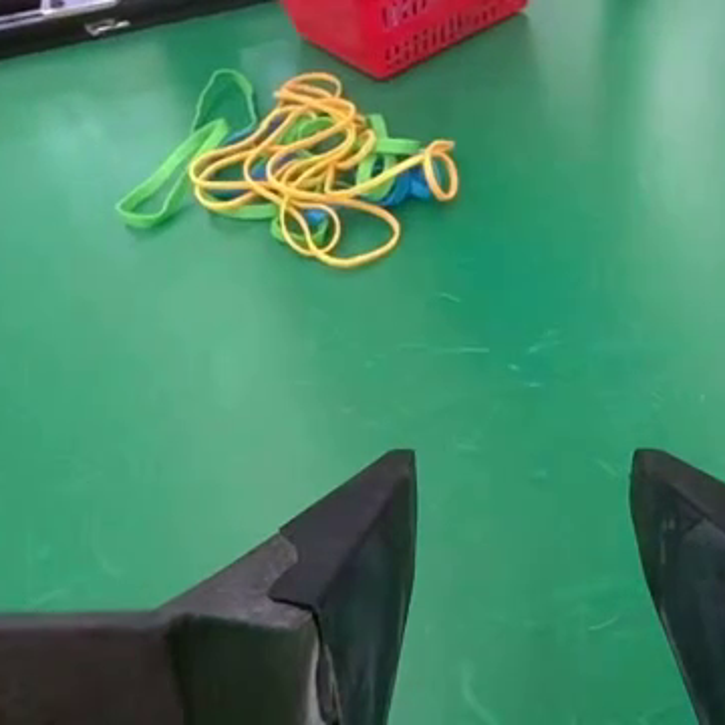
* **gripper tip distance to the red basket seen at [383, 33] (cm):** 32.4
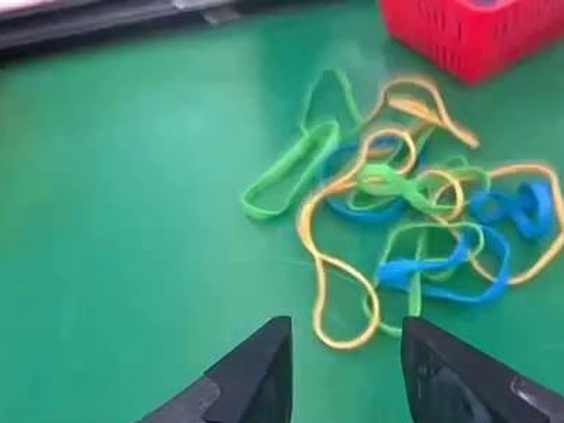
* **gripper tip distance to the red basket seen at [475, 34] (cm):** 22.4
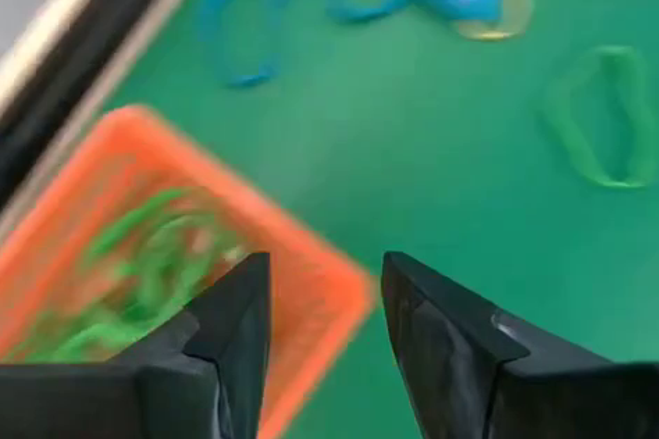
* **gripper tip distance to the orange basket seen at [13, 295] (cm):** 13.3
